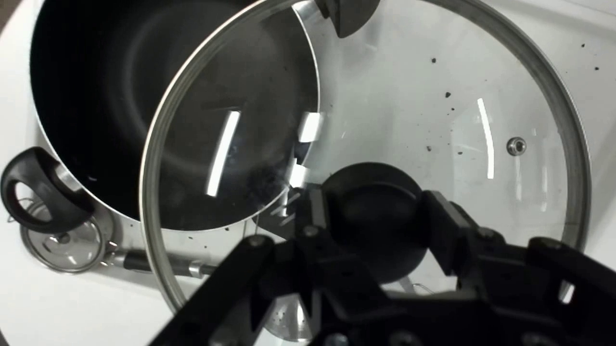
The image puts the spot at pixel (131,278) at a depth of 18.6 in.
The camera is separated from the pot located at (96,96) by 15.0 in.
The black knob located at (375,192) is at a depth of 6.2 in.
The distance from the camera to the spot at pixel (361,57) is 15.2 in.
The real-world distance between the pot located at (96,96) and the black knob located at (375,192) is approximately 13.9 in.
